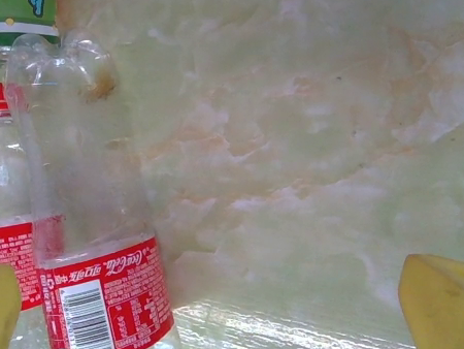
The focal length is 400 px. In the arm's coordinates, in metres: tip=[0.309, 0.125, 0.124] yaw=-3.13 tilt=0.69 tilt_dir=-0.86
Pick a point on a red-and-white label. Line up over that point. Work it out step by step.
Red-and-white label: pixel (107, 304)
Spot straight below the gripper: (317, 212)
Gap right in the image ≈ -0.081 m
Gap up in the image ≈ -0.037 m
Image right, in the arm's axes = (cos(yaw), sin(yaw)) = (cos(-3.13), sin(-3.13)) = (-1.000, -0.012)
Image up, in the arm's axes = (-sin(yaw), cos(yaw)) = (0.012, -1.000)
Move = gap right * image right + gap up * image up = -0.081 * (-1.000, -0.012) + (-0.037) * (0.012, -1.000) = (0.081, 0.038) m
New position = tip + move = (0.309, 0.125) + (0.081, 0.038) = (0.390, 0.163) m
Distance to move = sqrt(0.081^2 + 0.038^2) = 0.089 m
Already lined up (within 0.02 m)? 0.089 >= 0.02, so no
